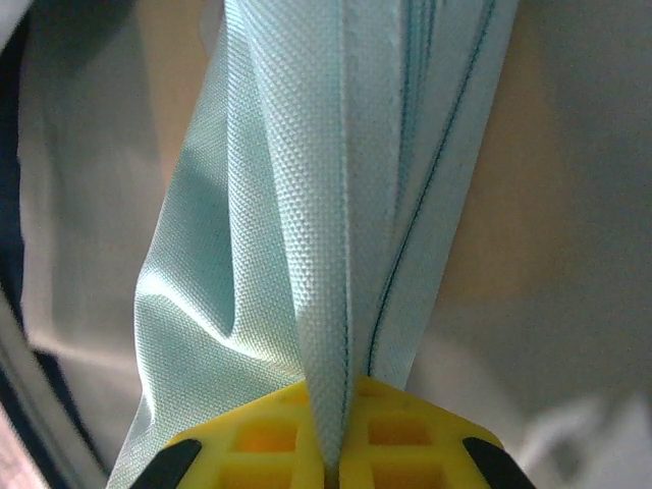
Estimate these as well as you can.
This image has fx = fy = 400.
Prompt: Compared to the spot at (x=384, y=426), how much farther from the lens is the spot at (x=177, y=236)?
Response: 1.7 inches behind.

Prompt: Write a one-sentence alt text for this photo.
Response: A close-up wrist-camera view of yellow gripper fingers and a length of light blue-green woven fabric with stitched seams.

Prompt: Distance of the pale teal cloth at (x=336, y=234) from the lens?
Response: Somewhere near 2.8 inches.

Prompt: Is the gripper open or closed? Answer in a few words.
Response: Closed, pinching the fabric.

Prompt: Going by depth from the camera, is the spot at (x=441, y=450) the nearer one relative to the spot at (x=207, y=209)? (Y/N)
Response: Y.

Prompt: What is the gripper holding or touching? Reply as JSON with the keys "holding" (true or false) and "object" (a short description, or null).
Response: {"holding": true, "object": "pale teal woven fabric"}

